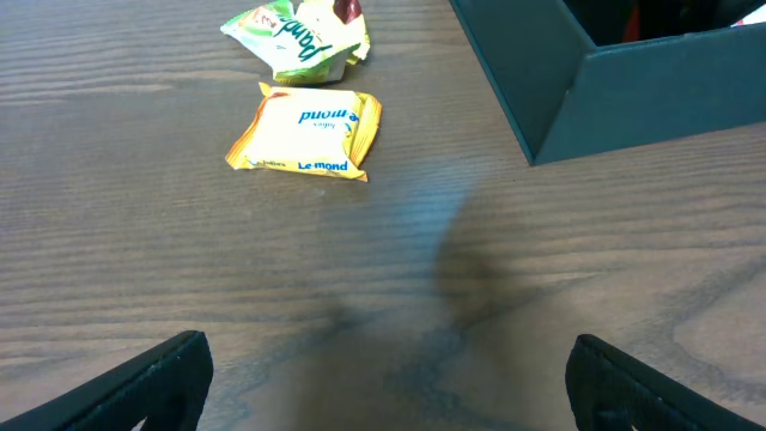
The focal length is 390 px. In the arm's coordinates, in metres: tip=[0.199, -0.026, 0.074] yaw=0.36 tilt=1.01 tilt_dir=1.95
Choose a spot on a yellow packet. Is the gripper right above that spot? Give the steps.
Yellow packet: pixel (309, 133)
Going straight down, the gripper lands at: (389, 396)
Error right in the picture: about -0.045 m
Error up in the picture: about 0.131 m
Picture right, in the arm's axes = (cos(yaw), sin(yaw)) = (cos(0.36), sin(0.36)) = (0.936, 0.352)
Picture up, in the arm's axes = (-sin(yaw), cos(yaw)) = (-0.352, 0.936)
Move = error right * picture right + error up * picture up = -0.045 * (0.936, 0.352) + 0.131 * (-0.352, 0.936) = (-0.088, 0.107) m
New position = tip + move = (0.199, -0.026) + (-0.088, 0.107) = (0.111, 0.081) m
Length of the move = sqrt((-0.088)^2 + 0.107^2) = 0.139 m
Lined up (within 0.02 m)? 0.139 >= 0.02, so no
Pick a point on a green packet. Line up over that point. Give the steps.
Green packet: pixel (304, 49)
Going straight down, the gripper lands at: (389, 396)
Error right in the picture: about -0.052 m
Error up in the picture: about 0.188 m
Picture right, in the arm's axes = (cos(yaw), sin(yaw)) = (cos(0.36), sin(0.36)) = (0.936, 0.352)
Picture up, in the arm's axes = (-sin(yaw), cos(yaw)) = (-0.352, 0.936)
Move = error right * picture right + error up * picture up = -0.052 * (0.936, 0.352) + 0.188 * (-0.352, 0.936) = (-0.115, 0.158) m
New position = tip + move = (0.199, -0.026) + (-0.115, 0.158) = (0.084, 0.132) m
Length of the move = sqrt((-0.115)^2 + 0.158^2) = 0.195 m
Already lined up (within 0.02 m)? 0.195 >= 0.02, so no
